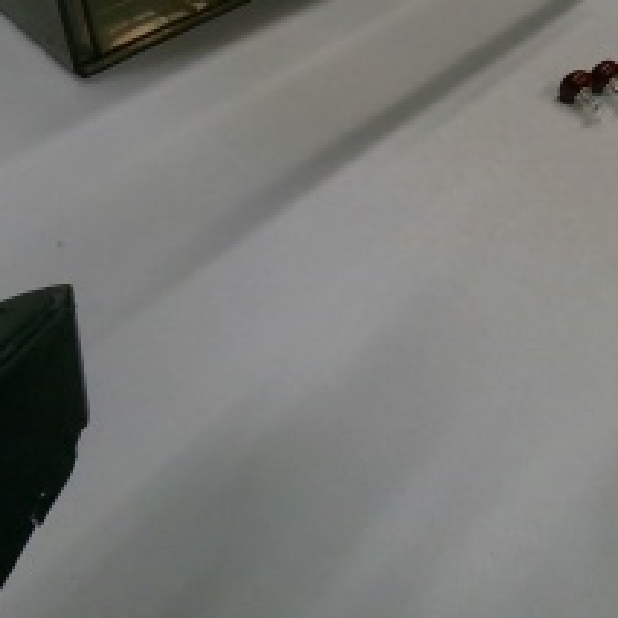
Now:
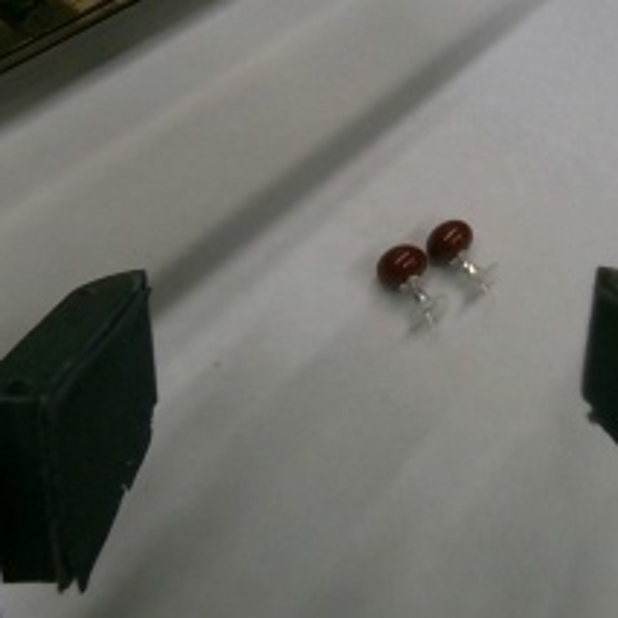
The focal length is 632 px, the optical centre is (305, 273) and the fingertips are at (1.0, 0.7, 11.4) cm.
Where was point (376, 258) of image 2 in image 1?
[556, 84]
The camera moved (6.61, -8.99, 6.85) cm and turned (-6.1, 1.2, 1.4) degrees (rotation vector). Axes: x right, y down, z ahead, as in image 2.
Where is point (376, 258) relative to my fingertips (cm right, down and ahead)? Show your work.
In image 1: (556, 84)
Lens distortion: small
With the camera's turn undone = (556, 84) rotated by (6.1, -1.2, -1.4) degrees = (545, 4)
Shift in y = 4 − 258 = -254 px
Pixels from centre = 4 − 273 = -269 px
Depth = (focal length × move down − pixels from centre × move ahead) ÷ shift = (632 × (-8.99) − (-269) × 6.85) ÷ (-254) = (-5681.68 − (-1842.65)) ÷ (-254) = -3839.03 ÷ (-254) = 15.1 cm
Right of the camera = (x − centre x) × depth ÷ focal length = (376 − 305) × 15.1 ÷ 632 = 1.7 cm
Down from the camera = (y − centre y) × depth ÷ focal length = (258 − 273) × 15.1 ÷ 632 = -0.4 cm
Offset = (right, down, depth) − fingertips = (1.7, -0.4, 15.1) − (1.0, 0.7, 11.4) = (0.7, -1.1, 3.7) cm
Between the fingers? no
